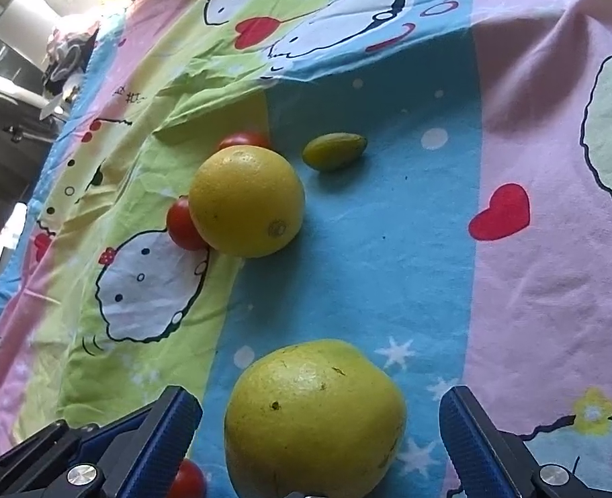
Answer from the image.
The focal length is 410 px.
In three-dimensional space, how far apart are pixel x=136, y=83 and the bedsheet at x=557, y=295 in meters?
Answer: 0.447 metres
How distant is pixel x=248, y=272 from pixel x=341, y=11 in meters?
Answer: 0.188 metres
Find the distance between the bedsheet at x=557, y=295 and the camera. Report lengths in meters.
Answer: 0.117 metres
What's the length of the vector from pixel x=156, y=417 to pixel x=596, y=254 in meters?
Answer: 0.136 metres
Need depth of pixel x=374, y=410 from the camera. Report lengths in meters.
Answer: 0.105 metres
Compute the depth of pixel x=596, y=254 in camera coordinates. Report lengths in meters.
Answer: 0.107 metres
